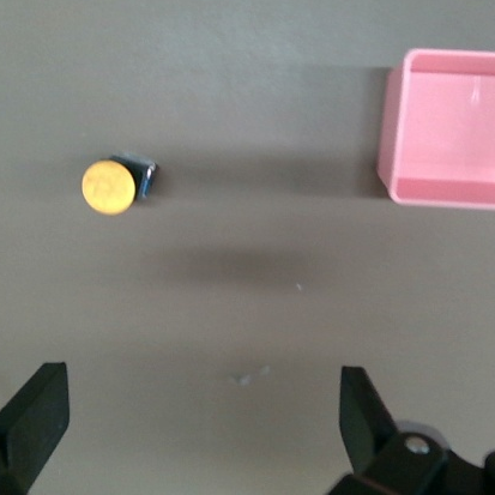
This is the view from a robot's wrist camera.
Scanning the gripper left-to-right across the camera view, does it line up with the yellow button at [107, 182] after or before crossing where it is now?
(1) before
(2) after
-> 1
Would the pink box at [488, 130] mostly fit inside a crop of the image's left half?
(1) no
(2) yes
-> 1
